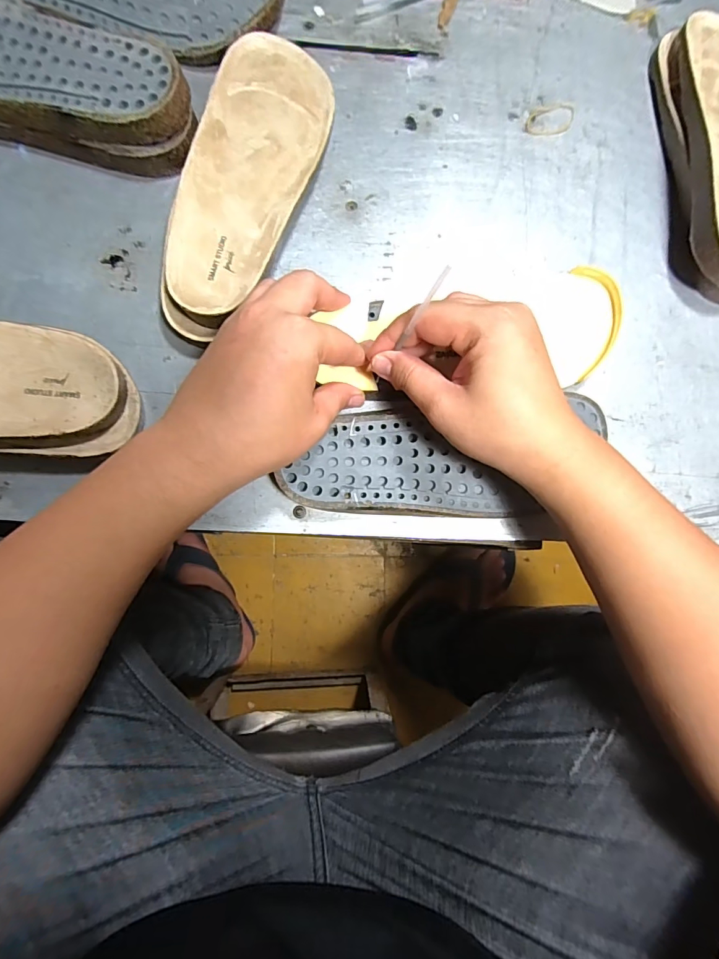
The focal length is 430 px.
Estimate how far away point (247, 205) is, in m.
0.34
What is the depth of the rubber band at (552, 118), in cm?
40.8
